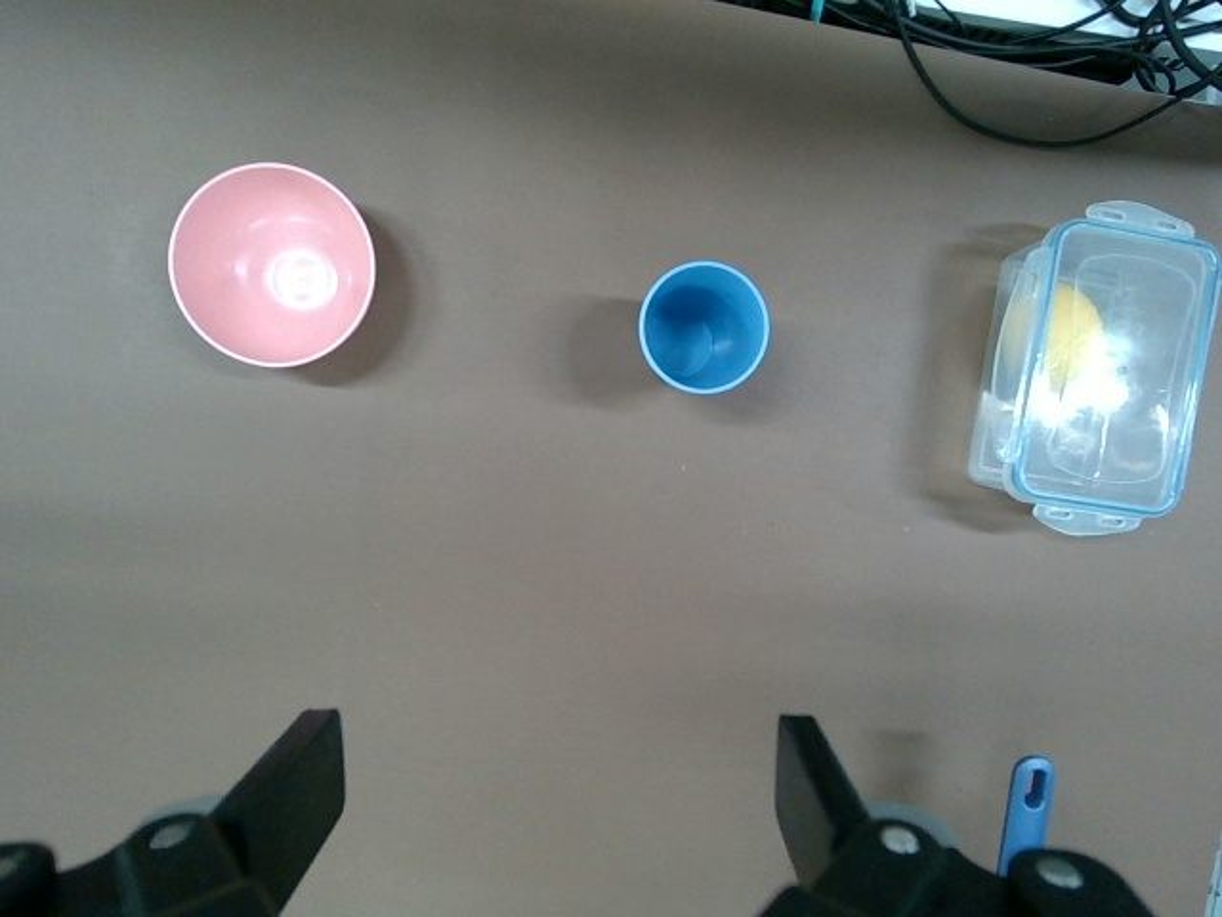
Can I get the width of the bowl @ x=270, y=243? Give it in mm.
134

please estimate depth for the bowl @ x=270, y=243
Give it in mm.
533

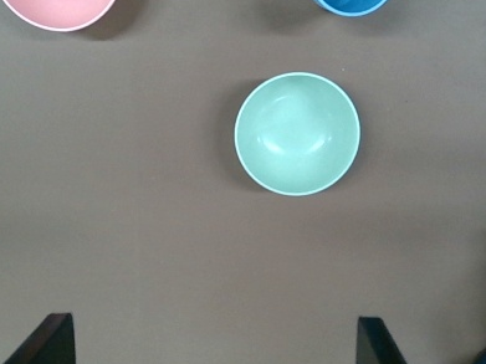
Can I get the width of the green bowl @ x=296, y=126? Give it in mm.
137

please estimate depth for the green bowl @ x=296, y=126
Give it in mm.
567

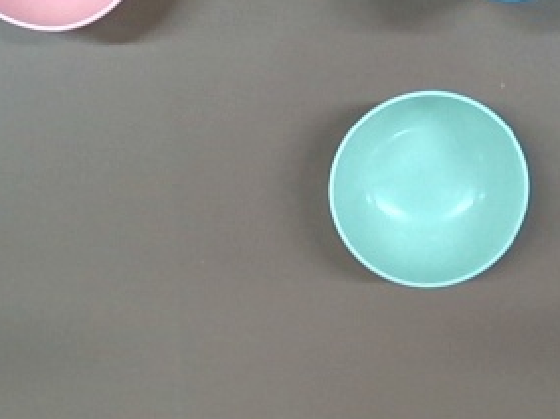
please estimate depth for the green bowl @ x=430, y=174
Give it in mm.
567

